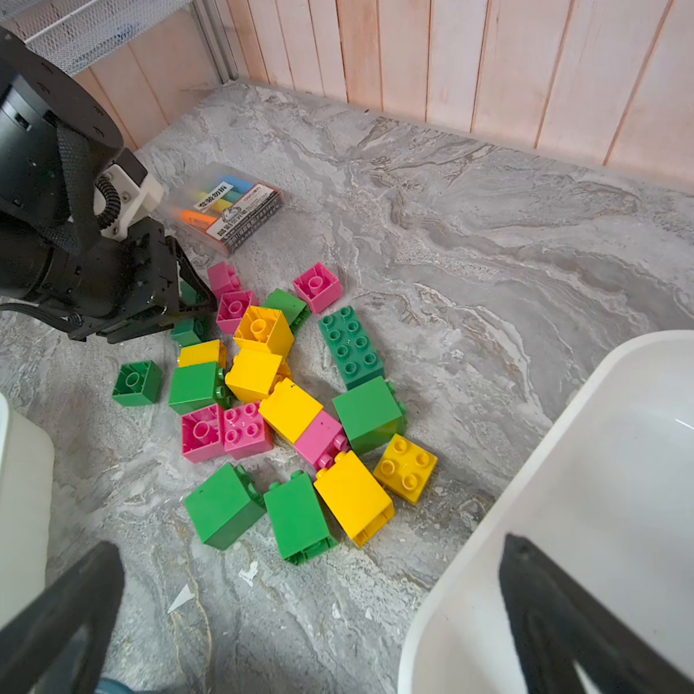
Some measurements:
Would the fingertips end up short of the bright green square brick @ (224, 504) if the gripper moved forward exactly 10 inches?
Nope

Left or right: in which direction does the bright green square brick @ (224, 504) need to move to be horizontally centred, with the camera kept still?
Right

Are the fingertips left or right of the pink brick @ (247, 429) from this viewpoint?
Right

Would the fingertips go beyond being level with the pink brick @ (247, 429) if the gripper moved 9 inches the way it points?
Yep

